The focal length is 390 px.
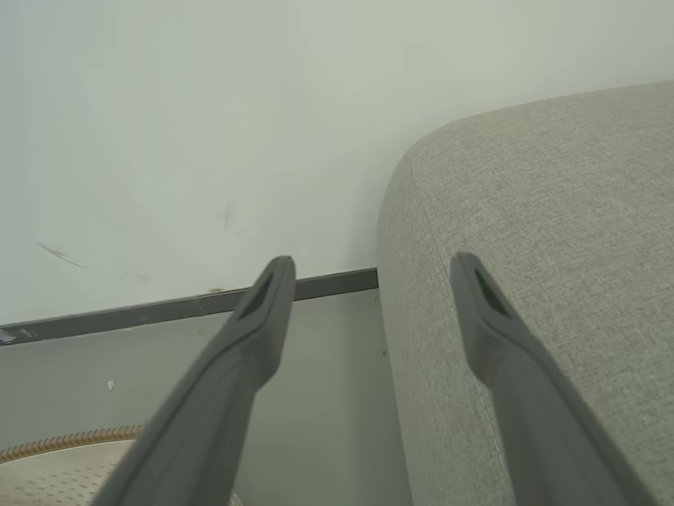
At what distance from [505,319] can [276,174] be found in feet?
1.469

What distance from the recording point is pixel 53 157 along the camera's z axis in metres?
0.478

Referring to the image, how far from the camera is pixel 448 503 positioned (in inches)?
7.15

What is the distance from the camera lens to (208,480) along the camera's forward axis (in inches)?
2.51

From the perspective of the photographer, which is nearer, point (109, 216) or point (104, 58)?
point (104, 58)

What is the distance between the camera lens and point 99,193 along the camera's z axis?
0.514m

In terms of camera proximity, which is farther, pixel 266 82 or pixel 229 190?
pixel 229 190

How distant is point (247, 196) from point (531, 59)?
36.3 centimetres

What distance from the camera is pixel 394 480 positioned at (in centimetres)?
44.4

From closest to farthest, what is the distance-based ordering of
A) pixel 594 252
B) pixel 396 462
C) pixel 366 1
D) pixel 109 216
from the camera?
1. pixel 594 252
2. pixel 366 1
3. pixel 396 462
4. pixel 109 216

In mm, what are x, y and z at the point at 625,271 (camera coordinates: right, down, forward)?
(128, 8, 170)

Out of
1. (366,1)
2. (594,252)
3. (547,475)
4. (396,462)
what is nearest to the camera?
(547,475)

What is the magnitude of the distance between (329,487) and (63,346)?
20.60 inches

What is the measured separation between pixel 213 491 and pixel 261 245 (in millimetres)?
527

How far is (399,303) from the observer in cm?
28.0

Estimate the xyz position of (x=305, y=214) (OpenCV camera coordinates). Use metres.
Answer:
(-0.041, -0.052, 0.546)

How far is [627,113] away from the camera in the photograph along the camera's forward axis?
25.7 cm

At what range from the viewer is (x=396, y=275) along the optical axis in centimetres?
29.2

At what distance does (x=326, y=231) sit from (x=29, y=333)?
55.8cm

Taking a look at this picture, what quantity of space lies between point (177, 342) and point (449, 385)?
1.820 ft

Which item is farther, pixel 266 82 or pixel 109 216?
pixel 109 216

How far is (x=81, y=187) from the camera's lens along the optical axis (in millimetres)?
507

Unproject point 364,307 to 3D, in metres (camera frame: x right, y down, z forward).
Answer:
(0.045, 0.087, 0.629)
